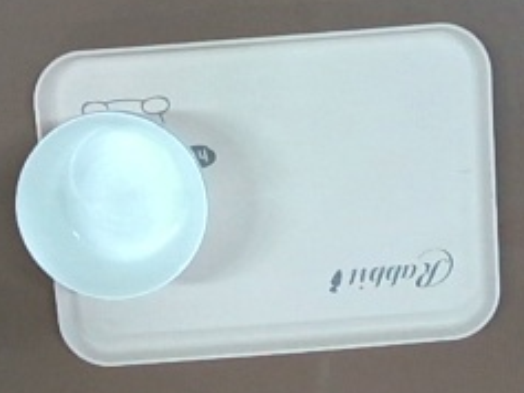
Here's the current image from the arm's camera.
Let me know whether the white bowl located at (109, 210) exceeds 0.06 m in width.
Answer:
yep
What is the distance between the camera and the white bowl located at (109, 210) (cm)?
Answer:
Maybe 57.4 cm.
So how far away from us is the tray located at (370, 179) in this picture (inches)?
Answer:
About 23.1 in.
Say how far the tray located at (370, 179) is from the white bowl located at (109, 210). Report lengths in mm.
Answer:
Approximately 178 mm.
